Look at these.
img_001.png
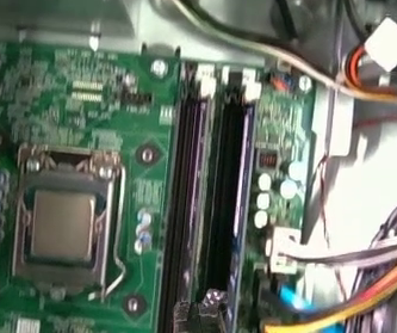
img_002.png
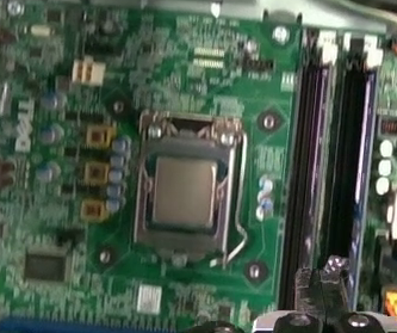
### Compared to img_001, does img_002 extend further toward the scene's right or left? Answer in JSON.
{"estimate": "left"}

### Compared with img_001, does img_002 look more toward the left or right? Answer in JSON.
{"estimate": "left"}

